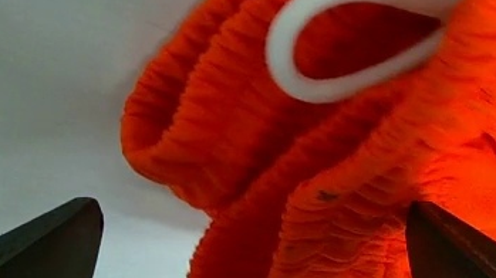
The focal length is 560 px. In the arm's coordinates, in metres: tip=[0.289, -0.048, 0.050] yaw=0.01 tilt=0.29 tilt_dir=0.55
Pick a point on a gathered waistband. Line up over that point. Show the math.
Gathered waistband: pixel (296, 217)
Spot straight below the gripper: (248, 204)
Offset right in the picture ≈ 0.009 m
Offset up in the picture ≈ 0.009 m (measured in the arm's xy plane; from this camera angle, the point appears below the landing spot)
Picture right, in the arm's axes = (cos(yaw), sin(yaw)) = (cos(0.01), sin(0.01)) = (1.000, 0.010)
Picture up, in the arm's axes = (-sin(yaw), cos(yaw)) = (-0.010, 1.000)
Move = offset right × picture right + offset up × picture up = 0.009 × (1.000, 0.010) + 0.009 × (-0.010, 1.000) = (0.009, 0.009) m
New position = tip + move = (0.289, -0.048) + (0.009, 0.009) = (0.298, -0.039) m
Distance to move = √(0.009² + 0.009²) = 0.013 m
Already lined up (within 0.02 m)? 0.013 < 0.02, so yes
